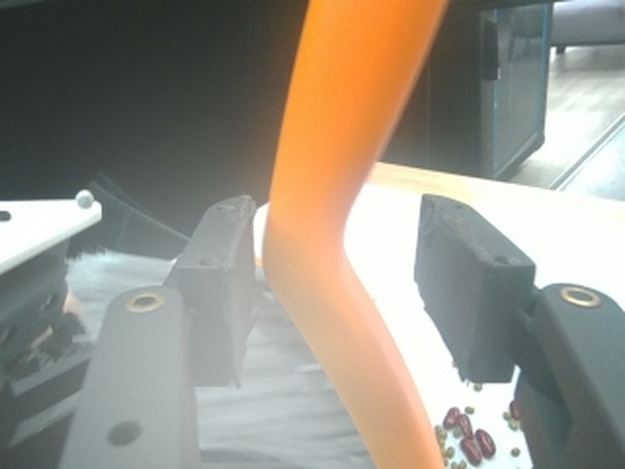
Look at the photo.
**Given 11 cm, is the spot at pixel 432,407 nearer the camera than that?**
No.

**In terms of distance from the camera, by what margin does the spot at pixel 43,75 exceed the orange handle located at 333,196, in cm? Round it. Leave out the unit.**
84

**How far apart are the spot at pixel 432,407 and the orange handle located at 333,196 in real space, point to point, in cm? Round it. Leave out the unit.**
24

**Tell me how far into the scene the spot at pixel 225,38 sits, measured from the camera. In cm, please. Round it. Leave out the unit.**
116

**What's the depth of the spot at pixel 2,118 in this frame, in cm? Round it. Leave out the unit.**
90

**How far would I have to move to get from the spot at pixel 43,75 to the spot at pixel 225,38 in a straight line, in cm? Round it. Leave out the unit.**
47

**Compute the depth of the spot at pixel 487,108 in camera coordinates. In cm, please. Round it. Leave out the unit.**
152

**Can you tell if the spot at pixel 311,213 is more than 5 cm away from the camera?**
Yes.

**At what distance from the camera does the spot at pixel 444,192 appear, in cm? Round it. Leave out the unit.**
55

